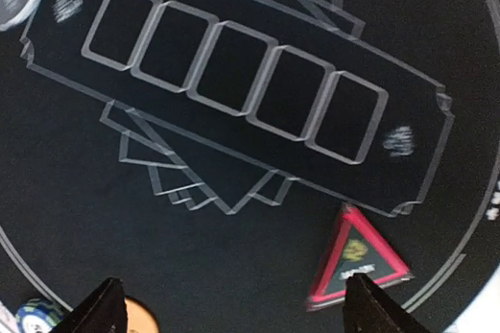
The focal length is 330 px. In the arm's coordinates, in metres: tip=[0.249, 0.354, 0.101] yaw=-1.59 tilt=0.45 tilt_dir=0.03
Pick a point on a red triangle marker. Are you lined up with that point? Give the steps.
Red triangle marker: at (356, 261)
Spot straight below the gripper: (238, 220)
Error right in the picture ~ 0.070 m
Error up in the picture ~ -0.027 m
Picture right, in the arm's axes = (cos(yaw), sin(yaw)) = (cos(-1.59), sin(-1.59)) = (-0.019, -1.000)
Picture up, in the arm's axes = (-sin(yaw), cos(yaw)) = (1.000, -0.019)
Move = error right * picture right + error up * picture up = 0.070 * (-0.019, -1.000) + (-0.027) * (1.000, -0.019) = (-0.028, -0.069) m
New position = tip + move = (0.249, 0.354) + (-0.028, -0.069) = (0.221, 0.285) m
Length of the move = sqrt((-0.028)**2 + (-0.069)**2) = 0.074 m
Lined up (within 0.02 m)? 0.074 >= 0.02, so no
